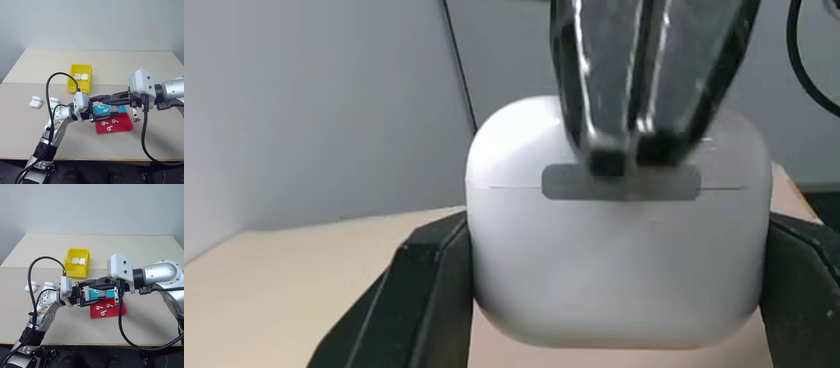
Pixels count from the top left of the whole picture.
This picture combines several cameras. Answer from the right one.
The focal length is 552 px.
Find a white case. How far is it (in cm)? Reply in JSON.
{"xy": [618, 232], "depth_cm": 8.6}
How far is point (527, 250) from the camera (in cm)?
8.8
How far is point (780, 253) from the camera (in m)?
0.09
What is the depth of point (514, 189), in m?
0.09
